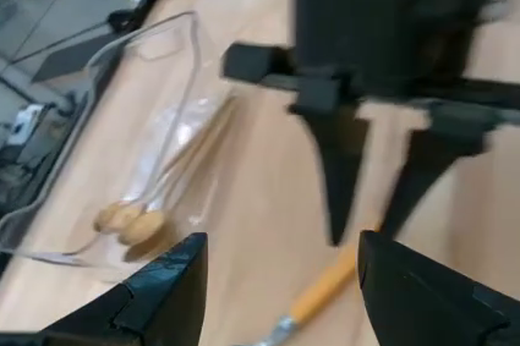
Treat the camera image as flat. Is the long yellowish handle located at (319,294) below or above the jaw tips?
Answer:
below
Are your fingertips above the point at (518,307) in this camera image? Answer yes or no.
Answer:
yes
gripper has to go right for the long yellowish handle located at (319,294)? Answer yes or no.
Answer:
yes
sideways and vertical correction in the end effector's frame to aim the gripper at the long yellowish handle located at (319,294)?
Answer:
44 millimetres right / 108 millimetres down
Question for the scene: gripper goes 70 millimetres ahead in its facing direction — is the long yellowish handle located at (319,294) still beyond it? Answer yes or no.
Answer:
yes
